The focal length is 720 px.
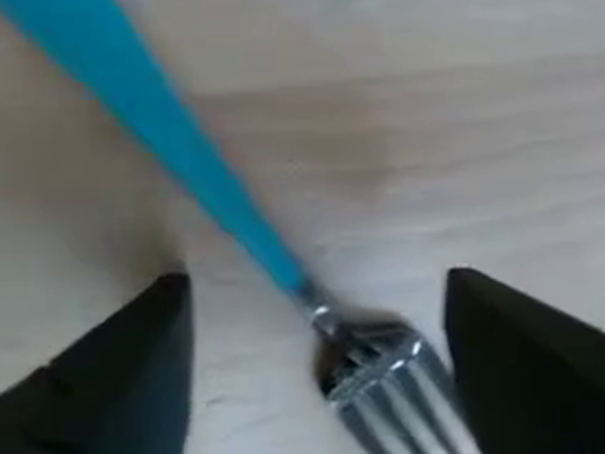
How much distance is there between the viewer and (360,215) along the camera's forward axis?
0.106 meters

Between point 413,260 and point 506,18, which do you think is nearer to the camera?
point 506,18

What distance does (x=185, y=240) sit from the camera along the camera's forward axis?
0.098 metres

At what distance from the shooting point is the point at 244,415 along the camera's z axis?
0.124m

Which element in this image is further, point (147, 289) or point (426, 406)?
point (426, 406)

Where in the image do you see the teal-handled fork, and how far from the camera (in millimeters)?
(386, 395), 133 millimeters

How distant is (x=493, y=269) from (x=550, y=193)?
0.016 metres

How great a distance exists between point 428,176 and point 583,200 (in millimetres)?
32

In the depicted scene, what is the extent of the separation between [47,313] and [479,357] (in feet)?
0.189

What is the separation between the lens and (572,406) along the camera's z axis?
0.075 meters

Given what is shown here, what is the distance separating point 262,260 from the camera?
0.342 feet

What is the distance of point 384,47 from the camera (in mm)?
91

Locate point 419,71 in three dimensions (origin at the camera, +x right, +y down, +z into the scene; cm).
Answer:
(1.5, -2.1, 9.5)

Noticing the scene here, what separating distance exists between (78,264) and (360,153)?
41mm

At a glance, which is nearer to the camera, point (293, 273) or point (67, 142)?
point (67, 142)

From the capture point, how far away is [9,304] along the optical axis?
0.093 m

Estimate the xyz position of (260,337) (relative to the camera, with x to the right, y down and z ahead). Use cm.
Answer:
(-0.7, 1.7, 11.4)

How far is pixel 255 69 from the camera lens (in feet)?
0.283
